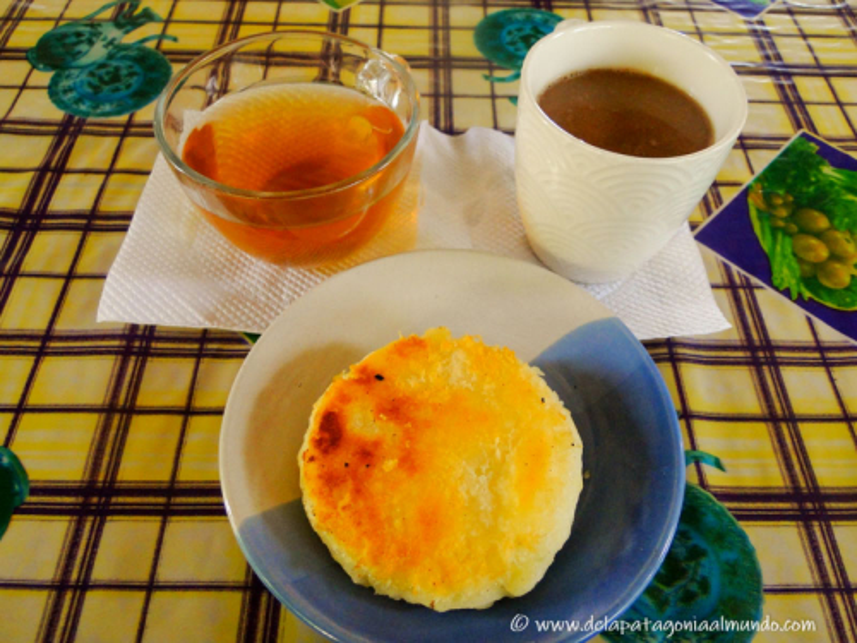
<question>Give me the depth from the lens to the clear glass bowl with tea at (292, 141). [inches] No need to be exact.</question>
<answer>12 inches</answer>
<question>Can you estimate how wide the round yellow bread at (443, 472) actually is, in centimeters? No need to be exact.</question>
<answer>8 centimeters</answer>
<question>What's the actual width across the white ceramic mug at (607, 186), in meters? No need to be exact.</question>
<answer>0.09 meters</answer>
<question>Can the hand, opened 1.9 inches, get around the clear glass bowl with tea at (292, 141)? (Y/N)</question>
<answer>N</answer>
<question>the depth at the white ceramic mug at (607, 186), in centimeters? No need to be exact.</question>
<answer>23 centimeters</answer>
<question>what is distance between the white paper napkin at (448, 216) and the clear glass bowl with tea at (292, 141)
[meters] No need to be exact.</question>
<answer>0.07 meters</answer>
